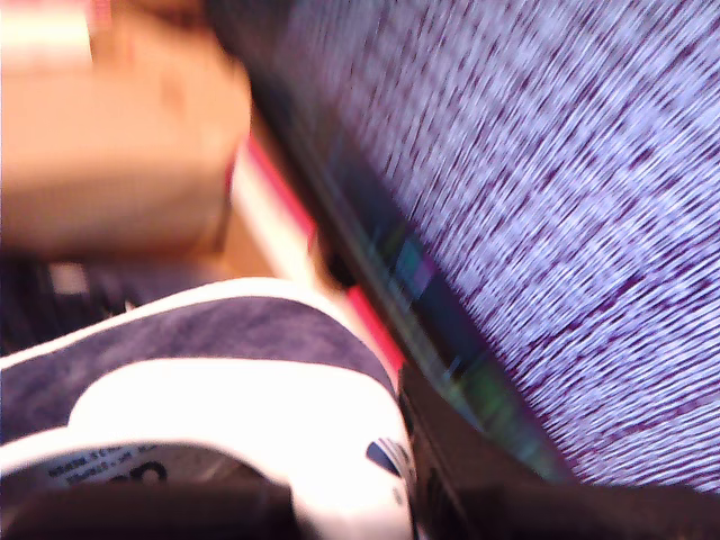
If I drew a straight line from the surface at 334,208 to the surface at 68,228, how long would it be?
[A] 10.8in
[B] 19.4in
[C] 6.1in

[C]

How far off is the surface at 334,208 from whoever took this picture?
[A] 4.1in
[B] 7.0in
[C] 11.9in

[C]

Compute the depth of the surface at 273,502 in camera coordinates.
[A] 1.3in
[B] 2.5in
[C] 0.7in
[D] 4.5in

[B]

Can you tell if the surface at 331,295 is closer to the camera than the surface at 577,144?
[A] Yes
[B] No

[B]

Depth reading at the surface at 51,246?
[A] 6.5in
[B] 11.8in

[B]

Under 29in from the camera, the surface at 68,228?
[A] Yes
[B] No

[A]

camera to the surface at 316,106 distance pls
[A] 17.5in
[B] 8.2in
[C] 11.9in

[C]

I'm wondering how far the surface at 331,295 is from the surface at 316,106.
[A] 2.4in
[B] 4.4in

[B]

